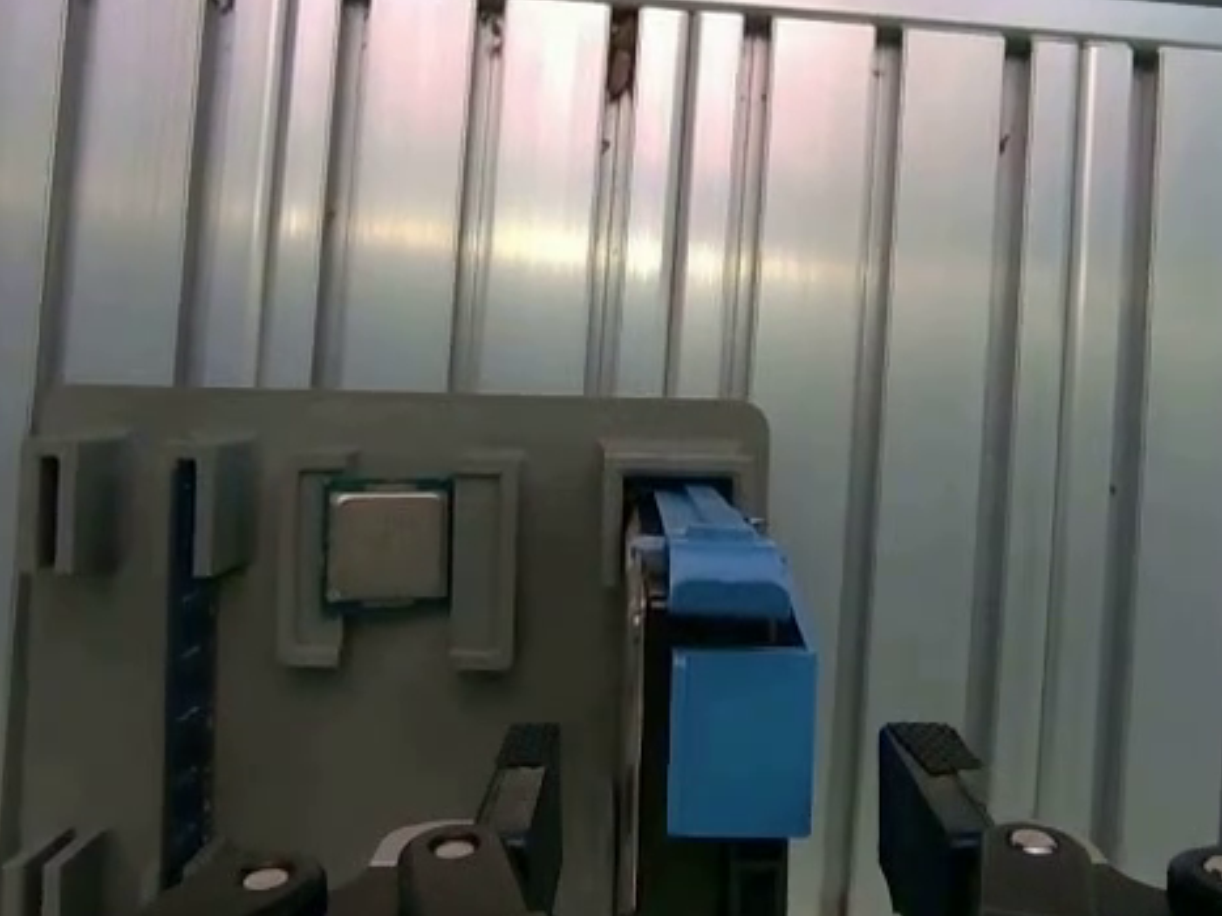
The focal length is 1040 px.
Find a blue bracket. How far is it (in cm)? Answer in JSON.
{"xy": [747, 692], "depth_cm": 14.5}
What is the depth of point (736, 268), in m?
0.311
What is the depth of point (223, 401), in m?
0.293
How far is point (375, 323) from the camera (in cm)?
30.4
